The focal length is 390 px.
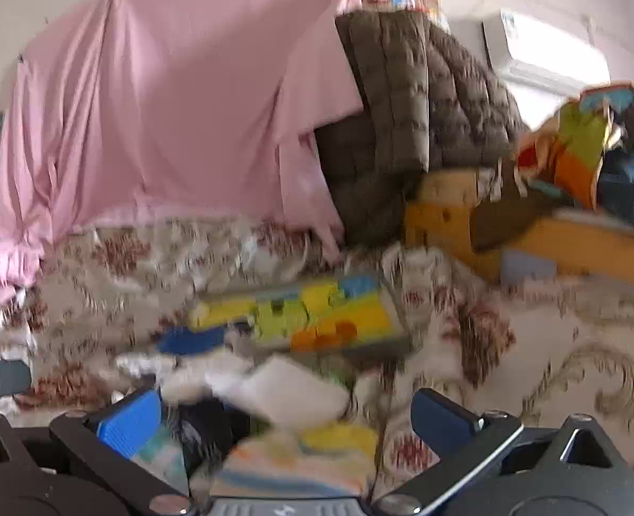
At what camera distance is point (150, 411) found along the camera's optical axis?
0.106 meters

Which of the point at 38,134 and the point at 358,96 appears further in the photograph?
the point at 38,134

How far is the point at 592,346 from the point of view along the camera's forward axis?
0.272 metres

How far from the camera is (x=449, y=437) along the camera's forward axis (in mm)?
94

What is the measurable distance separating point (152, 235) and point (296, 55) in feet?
2.170

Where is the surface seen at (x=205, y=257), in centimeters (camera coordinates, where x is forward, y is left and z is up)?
(81.1, 23.7, 0.4)

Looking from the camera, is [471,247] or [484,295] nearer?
[484,295]

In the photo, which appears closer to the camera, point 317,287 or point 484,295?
point 484,295

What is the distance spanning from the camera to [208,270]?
780mm

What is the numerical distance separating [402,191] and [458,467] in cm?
85.9

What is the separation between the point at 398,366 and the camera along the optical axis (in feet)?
1.541

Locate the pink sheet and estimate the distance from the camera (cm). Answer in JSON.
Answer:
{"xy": [175, 87], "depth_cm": 112.2}

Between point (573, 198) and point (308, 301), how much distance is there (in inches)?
18.47

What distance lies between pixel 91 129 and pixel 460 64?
1.113m

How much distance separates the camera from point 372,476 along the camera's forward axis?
0.271m

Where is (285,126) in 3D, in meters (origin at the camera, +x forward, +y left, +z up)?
(0.978, 0.077, 0.342)

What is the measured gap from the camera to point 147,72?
109.6 centimetres

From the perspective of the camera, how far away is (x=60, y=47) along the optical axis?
102.3cm
